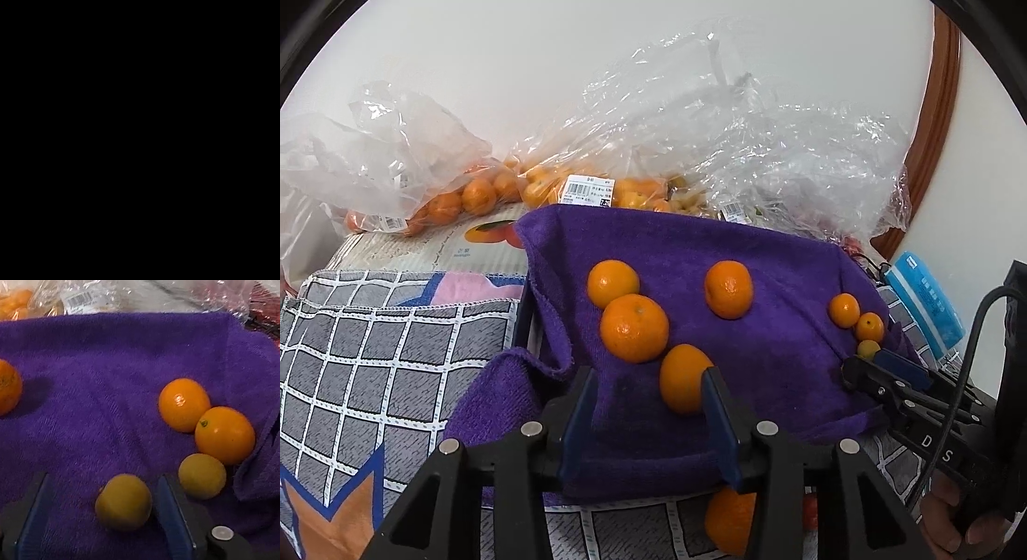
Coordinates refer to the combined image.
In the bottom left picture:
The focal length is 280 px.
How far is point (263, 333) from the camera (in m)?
0.220
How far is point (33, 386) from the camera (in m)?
0.221
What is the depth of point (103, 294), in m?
0.234
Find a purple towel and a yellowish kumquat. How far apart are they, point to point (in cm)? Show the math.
Purple towel: pixel (91, 382), depth ≈ 21.5 cm
Yellowish kumquat: pixel (123, 502), depth ≈ 12.2 cm
Offset across the image ≈ 6.6 cm
Depth offset = 21.5 - 12.2 = 9.3 cm
Total distance = √(offset across the image² + depth offset²) = √(6.6² + 9.3²) = 11.4 cm
